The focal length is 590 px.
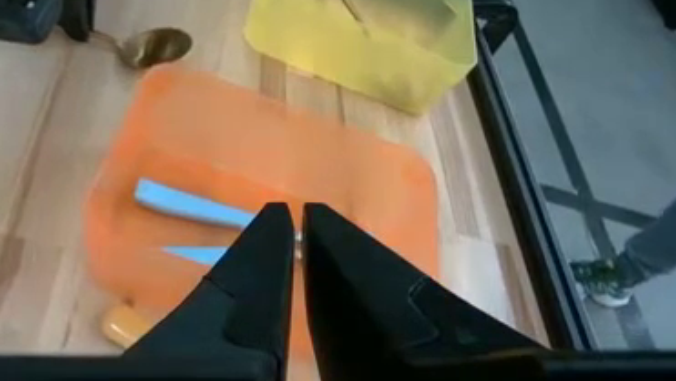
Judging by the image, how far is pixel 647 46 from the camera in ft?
9.864

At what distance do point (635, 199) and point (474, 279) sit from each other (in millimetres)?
1942

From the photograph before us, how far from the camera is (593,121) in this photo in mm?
2366

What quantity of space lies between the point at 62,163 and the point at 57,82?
0.068 m

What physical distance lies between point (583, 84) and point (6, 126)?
252.0 centimetres

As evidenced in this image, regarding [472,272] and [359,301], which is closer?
[359,301]

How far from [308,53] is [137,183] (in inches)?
7.37

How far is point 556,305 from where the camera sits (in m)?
0.435

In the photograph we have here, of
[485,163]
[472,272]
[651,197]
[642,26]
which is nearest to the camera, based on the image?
[472,272]

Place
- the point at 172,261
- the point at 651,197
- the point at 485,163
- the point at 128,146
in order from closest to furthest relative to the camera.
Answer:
the point at 172,261 → the point at 128,146 → the point at 485,163 → the point at 651,197

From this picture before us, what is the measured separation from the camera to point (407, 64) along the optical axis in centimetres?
47.2

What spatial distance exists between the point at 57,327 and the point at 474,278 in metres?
0.273

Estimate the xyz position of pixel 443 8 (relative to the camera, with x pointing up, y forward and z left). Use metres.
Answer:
(0.170, 0.556, -0.096)

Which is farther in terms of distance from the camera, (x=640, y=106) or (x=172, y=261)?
(x=640, y=106)

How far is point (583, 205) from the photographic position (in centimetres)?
201.0

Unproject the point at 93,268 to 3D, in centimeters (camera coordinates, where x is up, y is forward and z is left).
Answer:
(-4.3, 31.6, 13.4)

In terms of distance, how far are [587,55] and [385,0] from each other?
241.7 cm

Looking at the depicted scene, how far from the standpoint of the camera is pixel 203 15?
0.480 m

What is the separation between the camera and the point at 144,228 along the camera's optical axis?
340mm

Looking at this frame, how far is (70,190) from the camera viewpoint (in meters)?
0.336

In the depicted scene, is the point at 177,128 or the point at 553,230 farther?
the point at 553,230

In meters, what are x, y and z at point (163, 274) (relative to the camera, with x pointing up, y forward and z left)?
(-0.045, 0.316, 0.095)

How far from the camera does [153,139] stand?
380 millimetres
